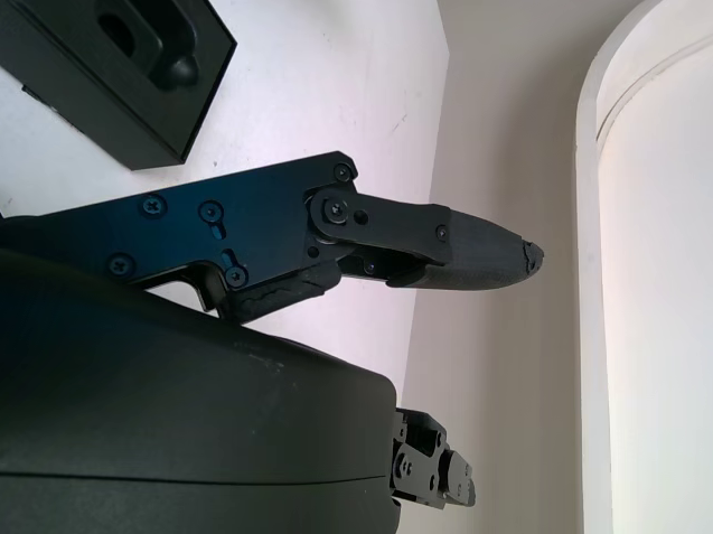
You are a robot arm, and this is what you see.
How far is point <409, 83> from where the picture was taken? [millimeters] about 723mm
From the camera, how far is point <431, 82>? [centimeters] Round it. about 87cm
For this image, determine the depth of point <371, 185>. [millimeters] about 578mm
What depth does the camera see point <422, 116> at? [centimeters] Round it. about 81cm
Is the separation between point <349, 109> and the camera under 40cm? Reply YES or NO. NO
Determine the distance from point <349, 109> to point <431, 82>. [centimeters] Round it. about 43cm
